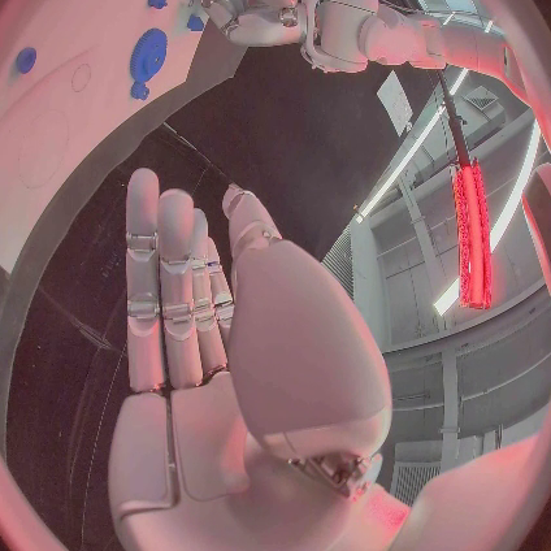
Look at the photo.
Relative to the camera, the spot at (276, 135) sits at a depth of 2.7 feet.
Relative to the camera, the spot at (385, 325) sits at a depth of 7.2 feet.
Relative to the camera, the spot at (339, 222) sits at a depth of 3.8 feet.
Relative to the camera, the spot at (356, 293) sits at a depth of 5.9 feet.
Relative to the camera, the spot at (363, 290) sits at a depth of 6.3 feet.
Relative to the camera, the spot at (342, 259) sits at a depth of 5.7 feet.
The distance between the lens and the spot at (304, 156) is 3.0 feet.
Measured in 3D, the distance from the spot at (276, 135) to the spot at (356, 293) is 4.9 feet.
